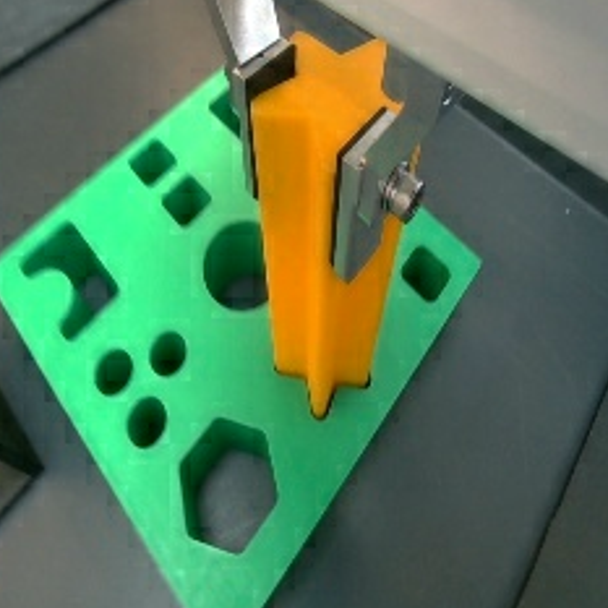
| depth of the surface at column 37, row 426 (cm) | 27.0 |
| the surface at column 298, row 110 depth estimate (cm) | 12.6 |
| camera-to-surface at column 348, row 350 distance (cm) | 19.0 |
